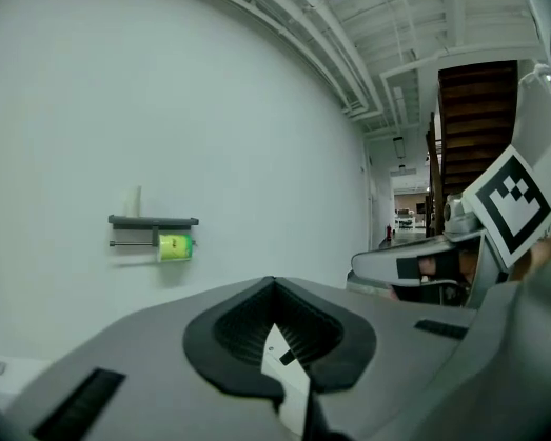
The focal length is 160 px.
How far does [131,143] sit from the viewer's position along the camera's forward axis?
411 mm

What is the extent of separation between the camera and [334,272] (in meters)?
1.526

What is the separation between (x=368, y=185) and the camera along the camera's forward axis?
2.426 m

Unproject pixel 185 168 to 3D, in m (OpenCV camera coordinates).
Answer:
(-0.363, -0.204, 0.571)

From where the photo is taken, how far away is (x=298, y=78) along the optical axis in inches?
44.04

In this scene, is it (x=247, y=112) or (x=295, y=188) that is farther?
(x=295, y=188)

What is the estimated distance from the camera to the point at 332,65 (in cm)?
132.7

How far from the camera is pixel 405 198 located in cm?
343.5

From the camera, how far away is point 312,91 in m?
1.270

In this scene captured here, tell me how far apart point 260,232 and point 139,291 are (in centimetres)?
61.5

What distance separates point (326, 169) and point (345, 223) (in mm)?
660

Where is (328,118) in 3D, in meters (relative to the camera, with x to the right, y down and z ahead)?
(0.580, -1.102, 1.479)

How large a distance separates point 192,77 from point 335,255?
1740mm

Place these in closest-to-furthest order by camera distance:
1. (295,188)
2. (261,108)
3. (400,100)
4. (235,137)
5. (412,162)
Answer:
(235,137), (261,108), (295,188), (400,100), (412,162)

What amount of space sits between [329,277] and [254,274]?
90.1 centimetres

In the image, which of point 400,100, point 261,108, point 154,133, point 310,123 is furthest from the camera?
point 400,100

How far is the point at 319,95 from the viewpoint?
137.7 cm

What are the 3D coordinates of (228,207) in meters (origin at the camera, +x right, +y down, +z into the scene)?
(-0.220, -0.057, 0.720)

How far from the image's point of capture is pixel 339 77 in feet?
4.876

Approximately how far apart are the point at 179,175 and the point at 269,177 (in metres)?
0.488

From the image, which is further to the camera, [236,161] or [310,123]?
[310,123]

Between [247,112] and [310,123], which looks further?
[310,123]

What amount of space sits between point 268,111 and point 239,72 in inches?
11.84
